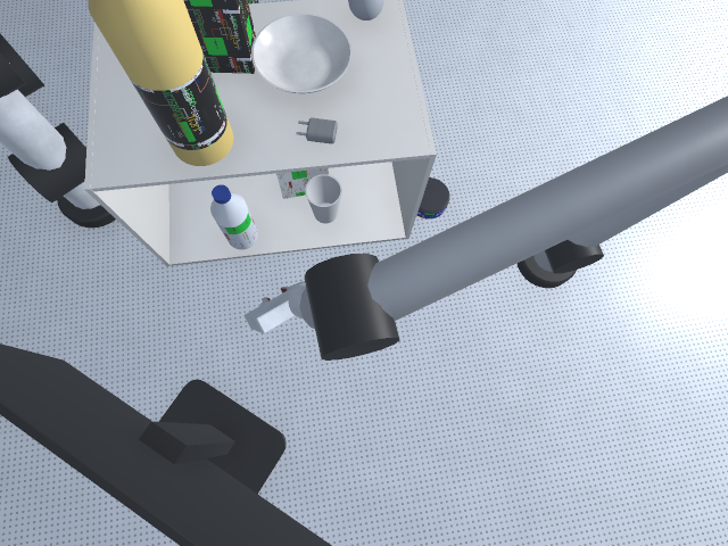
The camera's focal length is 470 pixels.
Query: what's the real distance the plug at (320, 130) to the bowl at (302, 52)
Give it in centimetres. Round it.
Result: 16 cm
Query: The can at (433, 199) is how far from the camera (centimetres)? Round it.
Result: 97 cm
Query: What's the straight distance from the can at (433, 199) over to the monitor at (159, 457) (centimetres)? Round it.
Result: 68 cm
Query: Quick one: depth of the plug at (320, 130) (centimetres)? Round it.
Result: 67 cm
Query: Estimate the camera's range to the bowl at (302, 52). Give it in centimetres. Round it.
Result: 73 cm
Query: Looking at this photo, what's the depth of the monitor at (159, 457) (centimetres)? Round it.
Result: 56 cm
